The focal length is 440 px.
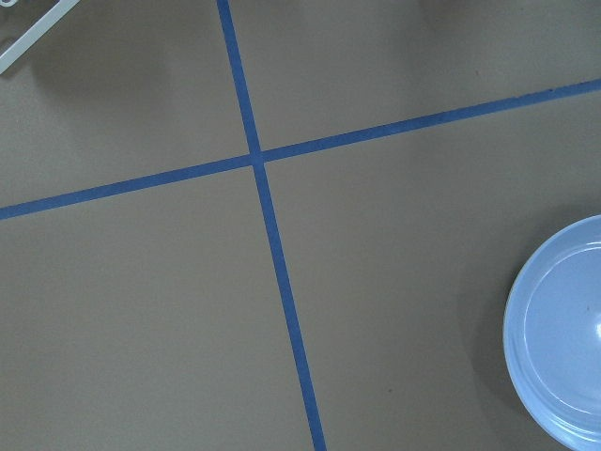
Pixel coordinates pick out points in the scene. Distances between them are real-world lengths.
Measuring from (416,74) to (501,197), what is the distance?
130 mm

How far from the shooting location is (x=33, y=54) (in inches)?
14.77

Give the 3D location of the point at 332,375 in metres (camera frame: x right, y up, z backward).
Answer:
(0.027, -0.124, -0.369)

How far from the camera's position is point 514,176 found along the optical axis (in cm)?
37.9

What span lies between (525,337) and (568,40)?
263 millimetres

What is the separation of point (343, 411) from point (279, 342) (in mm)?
79

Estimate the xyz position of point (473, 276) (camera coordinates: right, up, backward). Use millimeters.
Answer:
(148, -42, -375)

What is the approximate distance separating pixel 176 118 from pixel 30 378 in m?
0.250

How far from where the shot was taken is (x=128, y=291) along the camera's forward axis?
368mm

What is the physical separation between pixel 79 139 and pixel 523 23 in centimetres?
40.1

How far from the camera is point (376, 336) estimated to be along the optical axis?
0.371 metres

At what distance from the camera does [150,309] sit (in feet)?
1.206

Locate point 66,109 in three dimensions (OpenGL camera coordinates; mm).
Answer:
(-201, 102, -374)

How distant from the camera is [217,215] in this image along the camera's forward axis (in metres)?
0.372

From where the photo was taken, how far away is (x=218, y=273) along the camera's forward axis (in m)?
0.370

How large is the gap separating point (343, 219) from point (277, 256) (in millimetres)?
64

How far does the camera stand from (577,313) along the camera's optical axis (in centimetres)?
37.2

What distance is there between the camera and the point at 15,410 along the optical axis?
0.362 metres
